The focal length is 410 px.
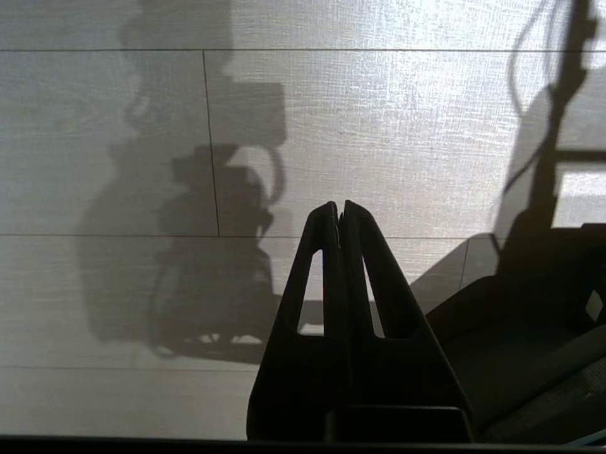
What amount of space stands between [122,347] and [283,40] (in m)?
0.42

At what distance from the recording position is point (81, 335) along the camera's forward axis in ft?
1.73

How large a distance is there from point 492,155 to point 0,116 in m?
0.50

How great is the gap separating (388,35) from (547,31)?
0.472 ft

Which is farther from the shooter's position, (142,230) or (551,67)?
(142,230)

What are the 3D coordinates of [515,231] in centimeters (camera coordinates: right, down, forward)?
(23.5, 0.4, 45.2)

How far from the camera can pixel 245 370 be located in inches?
21.30

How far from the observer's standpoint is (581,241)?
17.90 inches

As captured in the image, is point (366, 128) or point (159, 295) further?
point (159, 295)

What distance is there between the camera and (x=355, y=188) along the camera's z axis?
0.44 metres

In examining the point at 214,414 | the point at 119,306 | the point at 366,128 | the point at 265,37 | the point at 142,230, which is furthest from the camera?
the point at 214,414

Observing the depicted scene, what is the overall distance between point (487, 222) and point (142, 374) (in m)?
0.48

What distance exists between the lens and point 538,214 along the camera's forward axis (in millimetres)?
443

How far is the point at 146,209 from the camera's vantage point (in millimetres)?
453

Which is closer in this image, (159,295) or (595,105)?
(595,105)

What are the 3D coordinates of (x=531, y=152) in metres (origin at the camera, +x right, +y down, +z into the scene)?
(0.232, -0.076, 0.417)

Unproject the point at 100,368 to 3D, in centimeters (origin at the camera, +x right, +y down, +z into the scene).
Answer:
(-27.1, 19.0, 54.8)

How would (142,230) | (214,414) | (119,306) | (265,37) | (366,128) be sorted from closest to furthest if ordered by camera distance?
(265,37), (366,128), (142,230), (119,306), (214,414)

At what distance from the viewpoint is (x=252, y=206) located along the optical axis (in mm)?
447

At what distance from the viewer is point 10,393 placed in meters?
0.57

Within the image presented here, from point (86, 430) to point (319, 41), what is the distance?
2.015ft

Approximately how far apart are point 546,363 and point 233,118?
1.148 feet

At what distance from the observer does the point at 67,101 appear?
16.12 inches
